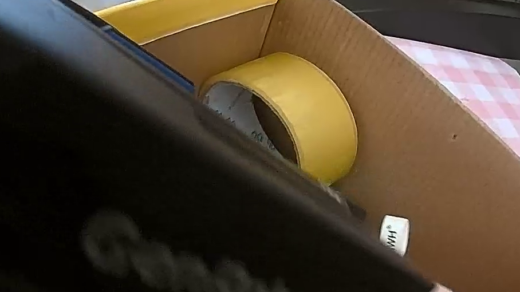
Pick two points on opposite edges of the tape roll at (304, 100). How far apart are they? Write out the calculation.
Real size ≈ 7.7 cm
Edges: (237, 66), (356, 154)
Apparent size = √((356 - 237)² + (154 - 66)²) = 148 px
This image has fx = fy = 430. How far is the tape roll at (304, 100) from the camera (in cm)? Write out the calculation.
Depth = focal length · real size / apparent size = 430 · 7.7 / 148 = 22.4 cm
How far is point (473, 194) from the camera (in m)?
0.193
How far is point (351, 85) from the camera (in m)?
0.215
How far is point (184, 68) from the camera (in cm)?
20.6
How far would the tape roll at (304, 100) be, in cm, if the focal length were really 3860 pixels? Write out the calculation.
Depth = focal length · real size / apparent size = 3860 · 7.7 / 148 = 200.8 cm
